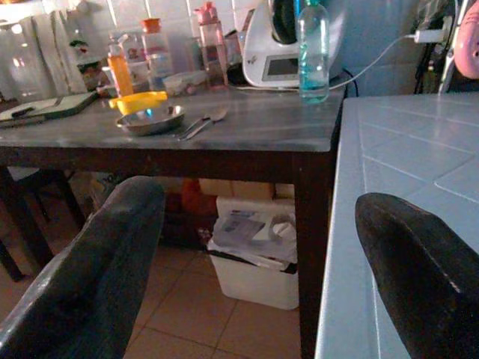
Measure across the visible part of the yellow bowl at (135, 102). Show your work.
True size ~ 13.6 cm
Edges: (112, 108), (167, 95)
Size in the image = sqrt((167 - 112)**2 + (108 - 95)**2) = 57 px
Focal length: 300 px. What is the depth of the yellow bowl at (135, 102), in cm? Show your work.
Distance from the camera = focal length * true size / size in the image = 300 * 13.6 / 57 = 71.6 cm
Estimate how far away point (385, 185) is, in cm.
32.2
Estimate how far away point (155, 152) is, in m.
0.604
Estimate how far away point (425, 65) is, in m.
0.814
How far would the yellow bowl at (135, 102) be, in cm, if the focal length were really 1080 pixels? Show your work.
Distance from the camera = focal length * true size / size in the image = 1080 * 13.6 / 57 = 257.7 cm
